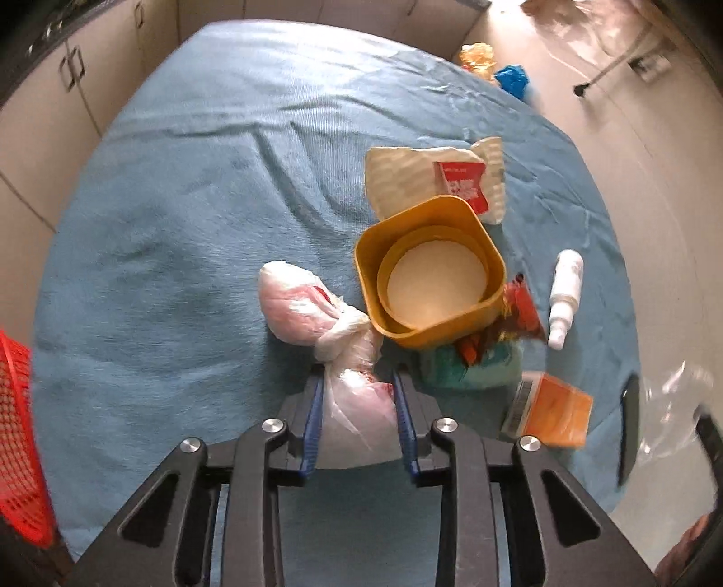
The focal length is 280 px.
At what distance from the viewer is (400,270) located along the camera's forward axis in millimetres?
138

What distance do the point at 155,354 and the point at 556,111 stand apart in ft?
3.17

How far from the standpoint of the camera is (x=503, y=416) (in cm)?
16.6

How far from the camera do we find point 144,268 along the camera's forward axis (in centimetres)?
12.2

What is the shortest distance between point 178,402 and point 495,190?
257 mm

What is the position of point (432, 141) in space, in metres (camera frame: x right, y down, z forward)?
(0.066, -0.146, 0.218)

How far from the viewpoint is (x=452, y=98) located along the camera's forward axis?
0.846 ft

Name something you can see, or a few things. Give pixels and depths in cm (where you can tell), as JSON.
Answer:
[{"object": "yellow square tub", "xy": [429, 278], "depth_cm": 12.9}, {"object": "red basket", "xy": [18, 443]}, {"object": "white bottle", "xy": [565, 294], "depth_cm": 19.0}, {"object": "red label", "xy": [465, 183], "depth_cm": 16.5}, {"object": "knotted white plastic bag", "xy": [353, 407], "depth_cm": 10.1}, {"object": "orange box", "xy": [547, 411], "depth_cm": 14.8}]

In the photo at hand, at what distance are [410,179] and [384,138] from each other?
8.2 cm

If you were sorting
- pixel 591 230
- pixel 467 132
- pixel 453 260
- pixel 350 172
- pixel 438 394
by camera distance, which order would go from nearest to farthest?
pixel 453 260, pixel 438 394, pixel 350 172, pixel 467 132, pixel 591 230

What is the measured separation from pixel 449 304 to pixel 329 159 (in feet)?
0.43

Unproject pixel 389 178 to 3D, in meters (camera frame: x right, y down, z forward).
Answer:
(0.017, -0.069, 0.146)

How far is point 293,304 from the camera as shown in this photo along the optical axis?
11.0cm

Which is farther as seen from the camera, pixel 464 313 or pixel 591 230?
pixel 591 230

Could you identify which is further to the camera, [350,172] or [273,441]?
[350,172]

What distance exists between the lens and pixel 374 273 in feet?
0.46

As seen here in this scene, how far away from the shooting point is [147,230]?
0.13 metres

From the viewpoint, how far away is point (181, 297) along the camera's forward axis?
0.13m
